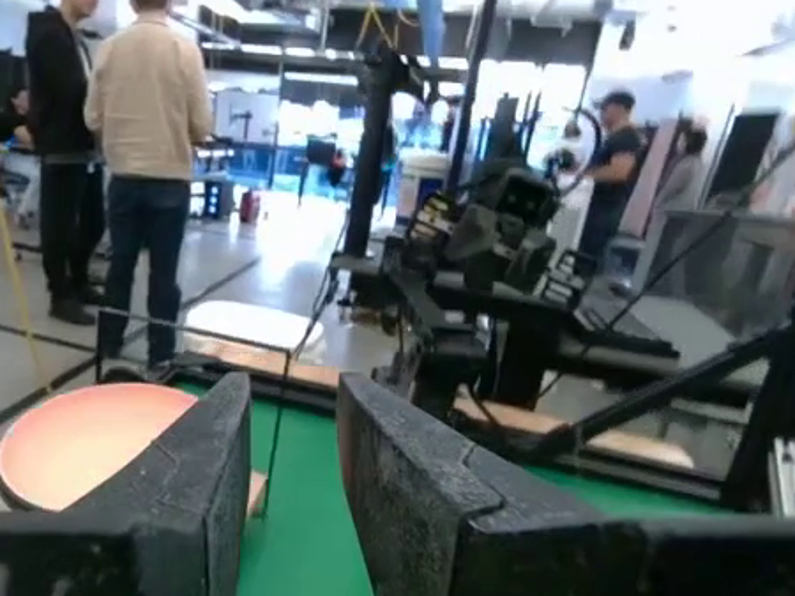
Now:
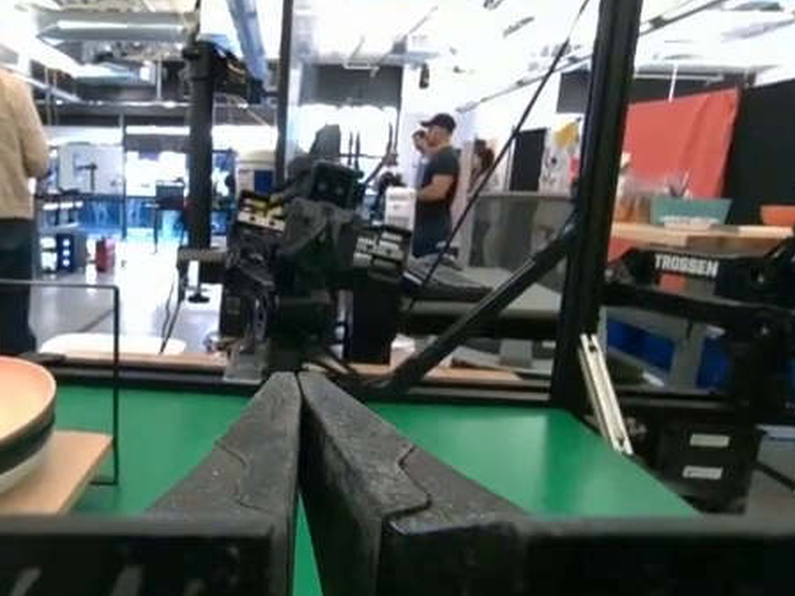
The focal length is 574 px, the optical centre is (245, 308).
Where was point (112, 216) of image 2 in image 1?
[259, 163]
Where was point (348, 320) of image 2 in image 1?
[499, 354]
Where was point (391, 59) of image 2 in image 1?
[590, 16]
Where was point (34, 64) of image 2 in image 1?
[203, 9]
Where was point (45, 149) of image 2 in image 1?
[209, 112]
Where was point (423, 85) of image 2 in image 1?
[624, 46]
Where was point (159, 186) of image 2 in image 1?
[311, 141]
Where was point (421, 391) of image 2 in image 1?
[578, 462]
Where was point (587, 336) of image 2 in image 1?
[783, 442]
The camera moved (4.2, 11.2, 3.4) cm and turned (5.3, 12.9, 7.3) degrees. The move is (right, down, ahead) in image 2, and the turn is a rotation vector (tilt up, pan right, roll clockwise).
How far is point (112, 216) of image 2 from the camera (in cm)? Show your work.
Same point in image 1: (259, 163)
Lens distortion: small
Without the rotation = (259, 163) rotated by (-5.3, -12.9, -7.3) degrees = (114, 223)
Parallax in y = 223 − 216 = 7 px, too small to triangulate
Depth ≈ 536.8 cm
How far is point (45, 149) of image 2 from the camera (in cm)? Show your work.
Same point in image 1: (209, 112)
Lens distortion: small
Without the rotation = (209, 112) rotated by (-5.3, -12.9, -7.3) degrees = (56, 177)
Parallax in y = 177 − 149 = 28 px
Pixels from centre = 177 − 308 = -131 px
Depth = (focal length × move down − pixels from centre × move ahead) ÷ parallax = (574 × 11.2 − (-131) × 3.4) ÷ 28 = (6428.8 − (-445.4)) ÷ 28 = 6874.2 ÷ 28 = 245.5 cm
